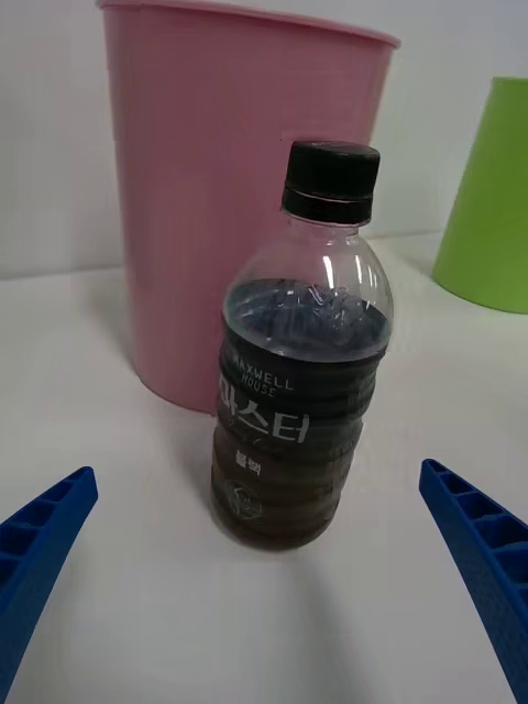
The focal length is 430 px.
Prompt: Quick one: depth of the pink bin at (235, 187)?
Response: Around 0.213 metres.

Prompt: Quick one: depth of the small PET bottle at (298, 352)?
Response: Around 0.150 metres.

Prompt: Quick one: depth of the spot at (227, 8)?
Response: Around 0.172 metres.

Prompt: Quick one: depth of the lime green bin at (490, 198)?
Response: Around 0.458 metres.

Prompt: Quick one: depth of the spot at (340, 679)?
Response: Around 0.167 metres.

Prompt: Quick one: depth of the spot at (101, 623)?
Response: Around 0.179 metres.

